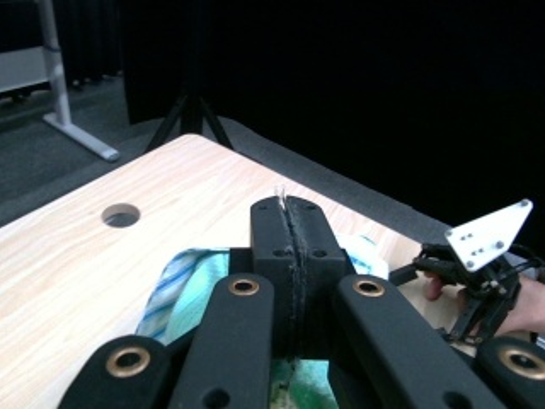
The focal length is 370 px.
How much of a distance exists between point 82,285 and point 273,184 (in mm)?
326

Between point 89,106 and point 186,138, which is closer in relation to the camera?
point 186,138

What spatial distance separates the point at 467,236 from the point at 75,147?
5.744 feet

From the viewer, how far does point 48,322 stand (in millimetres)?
354

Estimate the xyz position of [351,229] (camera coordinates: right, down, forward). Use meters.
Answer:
(0.118, 0.037, 0.563)

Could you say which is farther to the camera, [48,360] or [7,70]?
[7,70]

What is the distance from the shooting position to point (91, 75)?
2212 mm

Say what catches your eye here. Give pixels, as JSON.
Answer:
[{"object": "cloth", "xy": [183, 285]}]

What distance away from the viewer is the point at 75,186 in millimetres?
1489

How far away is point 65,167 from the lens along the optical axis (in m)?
1.563

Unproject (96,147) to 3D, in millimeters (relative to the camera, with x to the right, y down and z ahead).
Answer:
(-824, -267, 1678)

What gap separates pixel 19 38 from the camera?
67.03 inches

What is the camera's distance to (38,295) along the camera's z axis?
0.373 m

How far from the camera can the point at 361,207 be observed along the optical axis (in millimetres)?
1634

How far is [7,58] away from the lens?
146.2 centimetres

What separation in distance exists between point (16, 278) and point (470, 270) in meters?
0.470

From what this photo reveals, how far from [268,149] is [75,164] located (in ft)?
3.023

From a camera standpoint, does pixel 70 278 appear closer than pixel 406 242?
Yes
